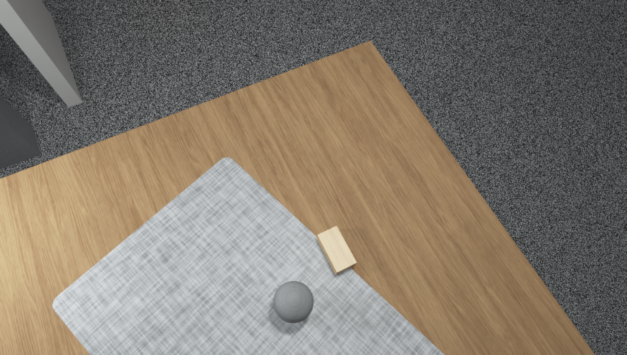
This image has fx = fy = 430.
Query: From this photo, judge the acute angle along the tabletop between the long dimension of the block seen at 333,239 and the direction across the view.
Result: Approx. 63 deg.
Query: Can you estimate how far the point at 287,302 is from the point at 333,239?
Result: Approx. 14.7 centimeters.
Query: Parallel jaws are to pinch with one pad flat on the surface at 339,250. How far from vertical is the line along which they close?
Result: Approx. 0 deg.
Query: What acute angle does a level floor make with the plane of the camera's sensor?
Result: Approx. 25 deg.
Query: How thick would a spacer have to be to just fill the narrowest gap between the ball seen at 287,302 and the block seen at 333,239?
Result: Approx. 5.8 centimeters.
